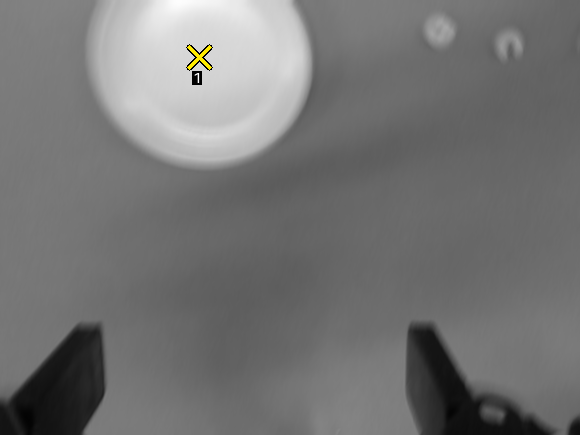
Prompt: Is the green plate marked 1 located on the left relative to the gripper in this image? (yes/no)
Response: Yes

